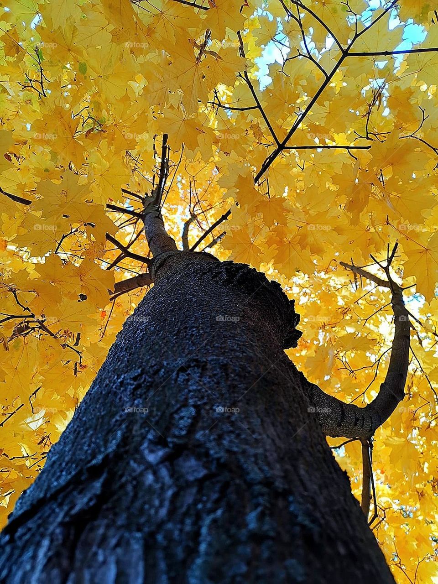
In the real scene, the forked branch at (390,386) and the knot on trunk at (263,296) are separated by 0.6 meters, point to point.
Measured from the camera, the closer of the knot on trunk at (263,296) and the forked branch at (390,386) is the knot on trunk.
